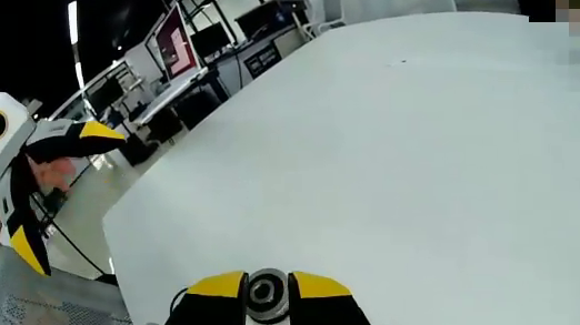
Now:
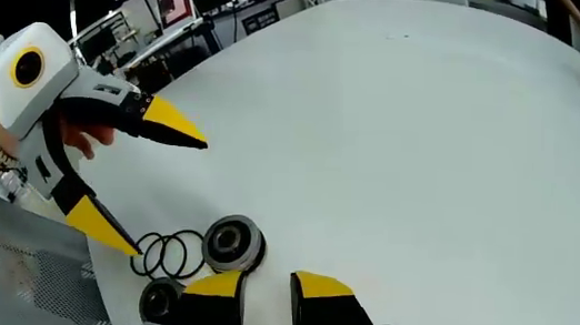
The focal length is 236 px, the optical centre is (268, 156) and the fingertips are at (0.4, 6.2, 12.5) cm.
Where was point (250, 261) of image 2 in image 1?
[285, 308]
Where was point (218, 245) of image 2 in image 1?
[255, 297]
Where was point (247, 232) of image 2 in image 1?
[279, 283]
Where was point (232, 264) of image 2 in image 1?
[268, 312]
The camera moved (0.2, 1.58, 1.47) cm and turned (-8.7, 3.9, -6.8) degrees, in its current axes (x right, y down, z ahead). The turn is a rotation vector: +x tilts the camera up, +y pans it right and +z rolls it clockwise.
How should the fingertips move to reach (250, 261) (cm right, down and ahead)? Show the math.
In image 1: (285, 308)
Lens distortion: too large to triangulate
Depth: about 13.6 cm
Right of the camera: about -1.1 cm
Down from the camera: about 6.6 cm
From the fingertips = (right, down, depth) - fingertips = (-1.1, 6.6, 13.6) - (0.4, 6.2, 12.5) = (-1.5, 0.4, 1.1) cm
Is that point where the fingertips would close? maybe
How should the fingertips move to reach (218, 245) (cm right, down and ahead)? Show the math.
In image 1: (255, 297)
Lens distortion: too large to triangulate
Depth: about 14.4 cm
Right of the camera: about -3.3 cm
Down from the camera: about 5.9 cm
From the fingertips = (right, down, depth) - fingertips = (-3.3, 5.9, 14.4) - (0.4, 6.2, 12.5) = (-3.7, -0.3, 1.9) cm
Is that point where the fingertips would close? no
